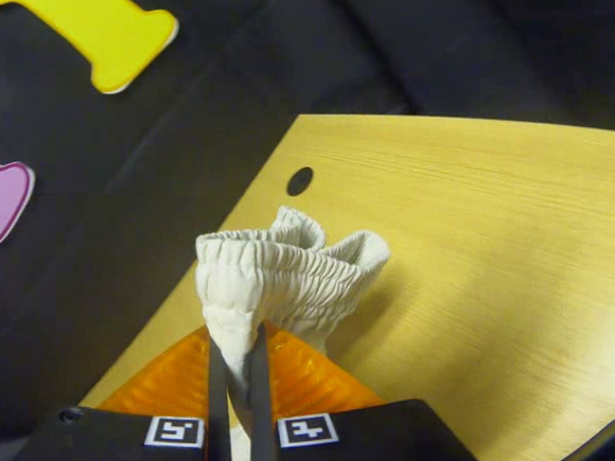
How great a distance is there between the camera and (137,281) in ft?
1.868

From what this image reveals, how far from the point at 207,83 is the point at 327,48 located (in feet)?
0.856

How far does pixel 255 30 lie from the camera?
52.9 cm

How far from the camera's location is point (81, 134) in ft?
1.309

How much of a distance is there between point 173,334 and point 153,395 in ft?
1.640

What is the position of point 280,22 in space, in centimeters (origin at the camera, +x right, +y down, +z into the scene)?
(-3.0, -44.6, 54.0)

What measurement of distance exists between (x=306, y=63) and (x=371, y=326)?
22.19 inches

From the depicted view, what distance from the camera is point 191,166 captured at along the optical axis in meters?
0.559

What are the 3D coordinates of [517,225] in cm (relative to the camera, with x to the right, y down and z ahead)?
(18.9, 0.4, 26.5)

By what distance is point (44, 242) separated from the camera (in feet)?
1.383

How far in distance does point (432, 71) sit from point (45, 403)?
1.145 metres

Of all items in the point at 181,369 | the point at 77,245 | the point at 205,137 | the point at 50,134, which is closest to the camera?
the point at 181,369

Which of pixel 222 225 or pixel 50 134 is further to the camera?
pixel 222 225

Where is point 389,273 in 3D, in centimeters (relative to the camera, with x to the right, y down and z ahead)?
(8.4, 5.1, 33.9)

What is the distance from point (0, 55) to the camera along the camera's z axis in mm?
261

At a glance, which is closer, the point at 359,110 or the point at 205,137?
the point at 205,137

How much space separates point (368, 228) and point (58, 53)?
0.501m

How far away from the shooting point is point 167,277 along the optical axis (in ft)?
2.000

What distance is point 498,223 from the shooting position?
0.281 m

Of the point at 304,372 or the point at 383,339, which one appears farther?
the point at 383,339

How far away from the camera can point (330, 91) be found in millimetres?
663

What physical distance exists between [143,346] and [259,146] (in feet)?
1.643

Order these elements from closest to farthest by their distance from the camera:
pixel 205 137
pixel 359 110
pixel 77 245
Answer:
pixel 77 245
pixel 205 137
pixel 359 110
